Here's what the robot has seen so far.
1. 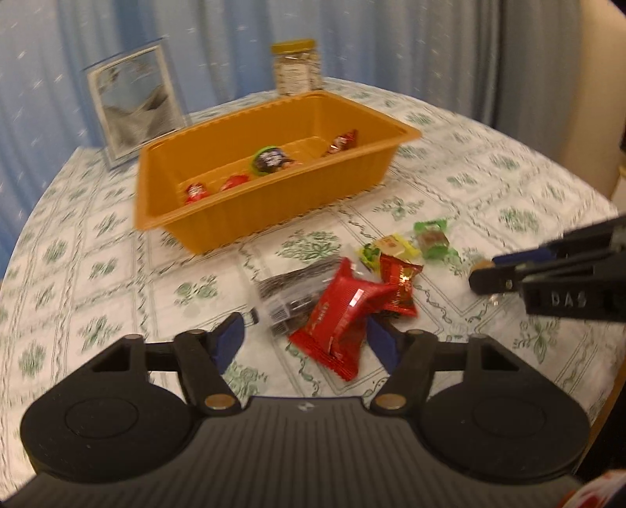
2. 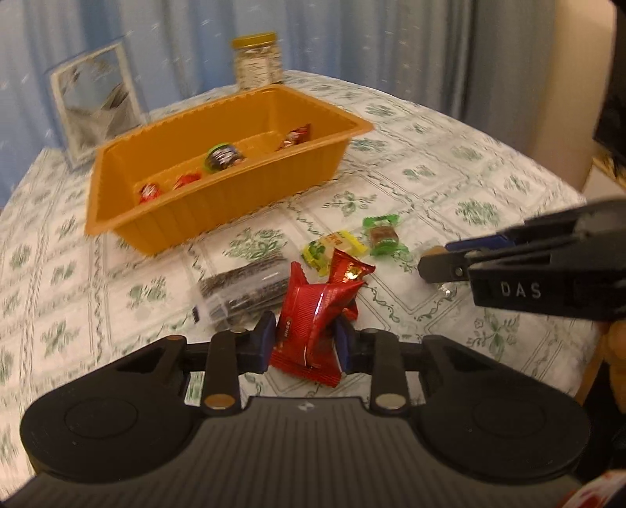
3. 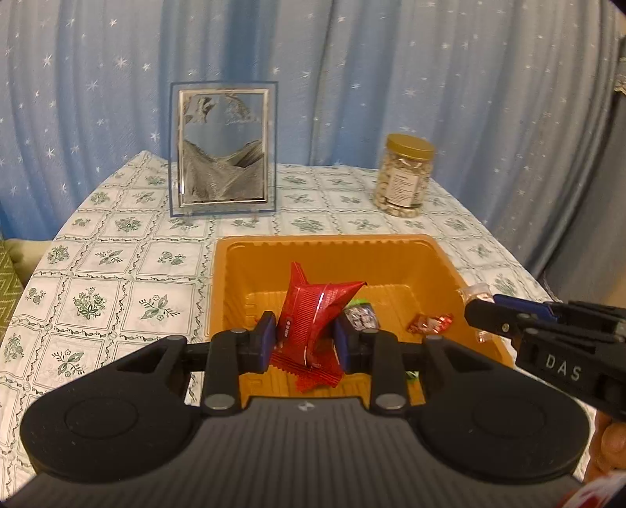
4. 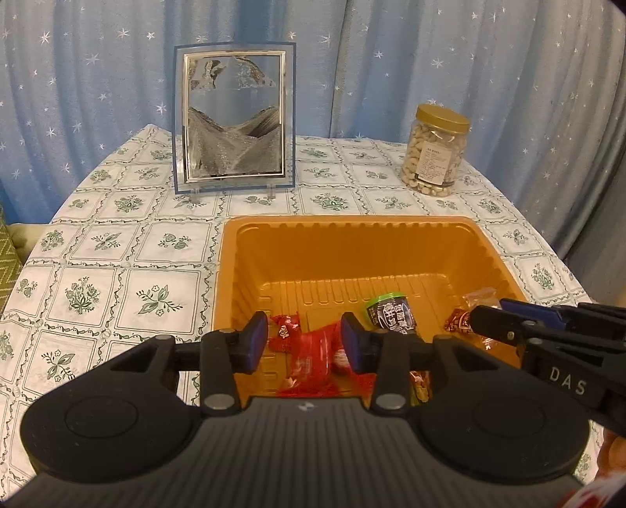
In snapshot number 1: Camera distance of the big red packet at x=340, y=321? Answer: 158 mm
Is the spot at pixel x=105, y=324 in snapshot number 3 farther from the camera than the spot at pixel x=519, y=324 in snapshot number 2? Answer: yes
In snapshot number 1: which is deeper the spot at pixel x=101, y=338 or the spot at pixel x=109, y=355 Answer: the spot at pixel x=101, y=338
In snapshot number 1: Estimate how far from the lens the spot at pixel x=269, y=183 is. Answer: 216 mm
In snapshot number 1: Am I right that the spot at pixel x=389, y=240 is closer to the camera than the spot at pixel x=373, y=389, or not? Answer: no
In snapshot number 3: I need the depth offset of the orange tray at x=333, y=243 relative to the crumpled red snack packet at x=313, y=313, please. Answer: 196 mm
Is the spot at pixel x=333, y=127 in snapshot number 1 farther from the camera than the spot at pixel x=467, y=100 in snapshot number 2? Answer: no
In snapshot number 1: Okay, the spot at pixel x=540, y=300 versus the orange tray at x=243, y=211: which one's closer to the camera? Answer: the spot at pixel x=540, y=300
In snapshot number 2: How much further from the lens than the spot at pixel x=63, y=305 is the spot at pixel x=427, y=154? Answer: 136 mm
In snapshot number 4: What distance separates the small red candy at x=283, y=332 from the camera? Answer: 239 mm
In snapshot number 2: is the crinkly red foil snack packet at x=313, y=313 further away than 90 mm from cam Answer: yes
